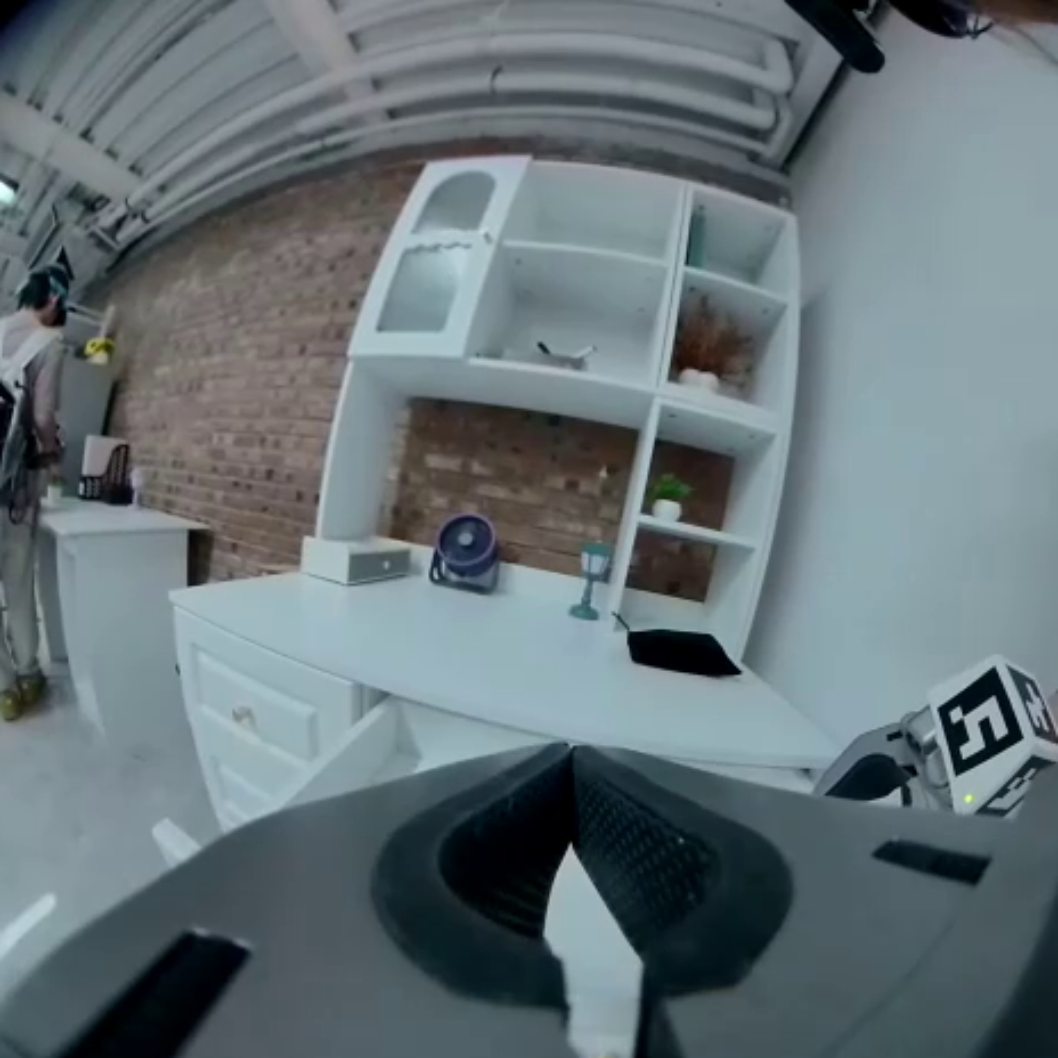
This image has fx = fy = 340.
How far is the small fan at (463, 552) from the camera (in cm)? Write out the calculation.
True span ≈ 15.9 cm
Edge pixels: (434, 552), (498, 552)
Span in the image = 498 - 434 = 64 px
Depth = focal length * true span / span in the image = 340 * 15.9 / 64 = 84.5 cm
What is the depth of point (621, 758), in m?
0.09
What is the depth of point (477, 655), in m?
0.49
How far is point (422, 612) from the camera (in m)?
0.62
